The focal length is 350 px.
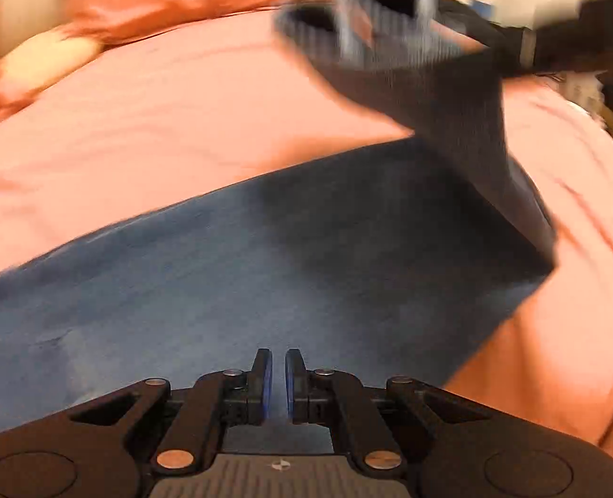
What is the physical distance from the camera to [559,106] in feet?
1.737

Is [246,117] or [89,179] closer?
[89,179]

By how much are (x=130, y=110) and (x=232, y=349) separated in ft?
1.208

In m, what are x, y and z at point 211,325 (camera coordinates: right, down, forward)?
(-0.065, 0.052, 0.234)

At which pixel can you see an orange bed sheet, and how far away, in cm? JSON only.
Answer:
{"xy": [137, 136], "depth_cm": 37.6}

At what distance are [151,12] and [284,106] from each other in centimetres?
45.3

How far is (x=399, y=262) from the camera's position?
27.7cm

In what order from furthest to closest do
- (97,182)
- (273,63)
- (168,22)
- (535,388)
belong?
(168,22)
(273,63)
(97,182)
(535,388)

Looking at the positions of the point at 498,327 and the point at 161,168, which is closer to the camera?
the point at 498,327

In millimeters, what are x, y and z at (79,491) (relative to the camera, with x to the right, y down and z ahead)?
(-38, 41, 40)

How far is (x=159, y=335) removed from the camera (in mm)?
225

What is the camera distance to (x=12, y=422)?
0.560ft

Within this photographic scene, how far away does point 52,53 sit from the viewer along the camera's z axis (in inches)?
19.11

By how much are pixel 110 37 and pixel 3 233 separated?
1.634ft

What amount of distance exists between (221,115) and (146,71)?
0.721ft

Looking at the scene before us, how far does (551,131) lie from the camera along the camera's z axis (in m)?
0.473

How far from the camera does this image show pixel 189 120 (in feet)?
1.287

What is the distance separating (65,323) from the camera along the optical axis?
222 mm
